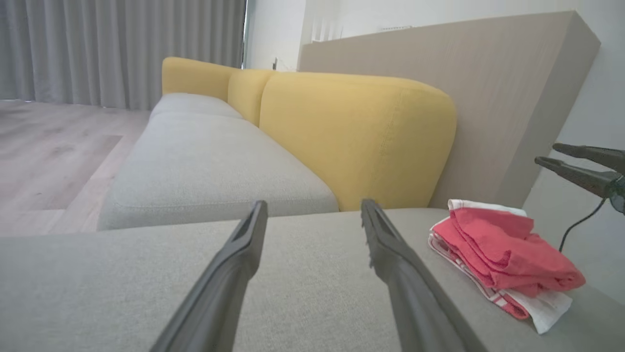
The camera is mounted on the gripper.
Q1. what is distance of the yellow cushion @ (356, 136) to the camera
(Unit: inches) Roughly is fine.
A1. ~27 in

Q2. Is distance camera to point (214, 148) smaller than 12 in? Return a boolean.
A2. false

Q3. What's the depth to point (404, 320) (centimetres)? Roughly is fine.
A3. ~7 cm

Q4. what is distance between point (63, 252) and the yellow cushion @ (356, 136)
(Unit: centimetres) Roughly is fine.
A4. ~64 cm

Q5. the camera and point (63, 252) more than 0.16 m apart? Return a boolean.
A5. true

